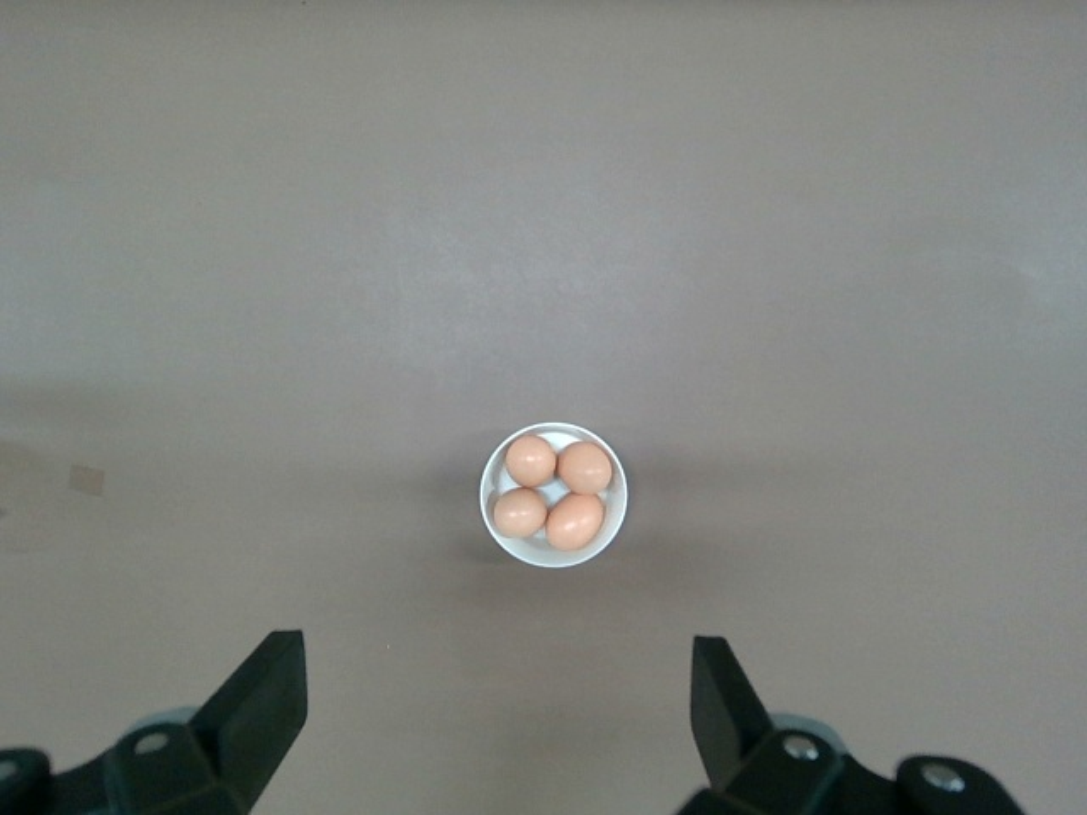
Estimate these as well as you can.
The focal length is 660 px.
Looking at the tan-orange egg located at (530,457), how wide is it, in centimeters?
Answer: It's about 4.0 centimeters across.
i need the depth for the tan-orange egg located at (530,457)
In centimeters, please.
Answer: 52.8 centimeters.
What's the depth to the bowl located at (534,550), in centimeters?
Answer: Roughly 54.6 centimeters from the viewpoint.
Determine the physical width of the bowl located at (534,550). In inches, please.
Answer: Just about 4.8 inches.
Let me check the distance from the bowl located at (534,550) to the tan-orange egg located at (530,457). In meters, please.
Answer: Looks like 0.081 meters.
